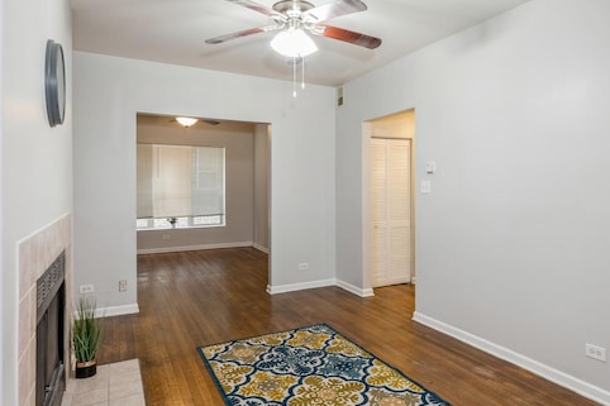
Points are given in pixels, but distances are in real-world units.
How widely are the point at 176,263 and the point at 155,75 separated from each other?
145 inches

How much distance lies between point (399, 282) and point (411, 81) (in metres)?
2.82

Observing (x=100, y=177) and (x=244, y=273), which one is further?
(x=244, y=273)

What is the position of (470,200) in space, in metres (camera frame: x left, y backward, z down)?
(-1.48, -3.40, -0.03)

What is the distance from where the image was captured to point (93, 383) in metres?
2.71

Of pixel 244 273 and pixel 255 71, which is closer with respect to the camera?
pixel 255 71

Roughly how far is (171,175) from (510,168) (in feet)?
22.6

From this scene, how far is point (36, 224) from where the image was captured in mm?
1717

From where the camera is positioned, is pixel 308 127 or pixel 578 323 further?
pixel 308 127

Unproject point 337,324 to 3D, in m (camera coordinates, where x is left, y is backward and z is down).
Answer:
(-0.34, -4.00, 1.22)

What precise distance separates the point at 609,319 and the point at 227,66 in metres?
4.25

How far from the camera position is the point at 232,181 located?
8751 mm

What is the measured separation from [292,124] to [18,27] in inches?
156

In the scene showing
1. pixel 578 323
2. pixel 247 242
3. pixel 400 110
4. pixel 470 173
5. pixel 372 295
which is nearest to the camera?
pixel 578 323

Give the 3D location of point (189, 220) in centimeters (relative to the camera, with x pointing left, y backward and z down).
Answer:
(242, -851, 36)

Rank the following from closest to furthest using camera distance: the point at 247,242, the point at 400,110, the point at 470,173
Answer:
the point at 470,173, the point at 400,110, the point at 247,242

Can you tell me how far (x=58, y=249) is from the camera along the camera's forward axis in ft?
7.50

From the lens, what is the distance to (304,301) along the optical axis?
4791 millimetres

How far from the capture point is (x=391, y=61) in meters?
4.26

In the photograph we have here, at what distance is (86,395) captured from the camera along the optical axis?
8.43 feet

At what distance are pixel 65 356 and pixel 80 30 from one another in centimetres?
272

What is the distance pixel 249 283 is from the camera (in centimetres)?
569

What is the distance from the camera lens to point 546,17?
8.76 ft
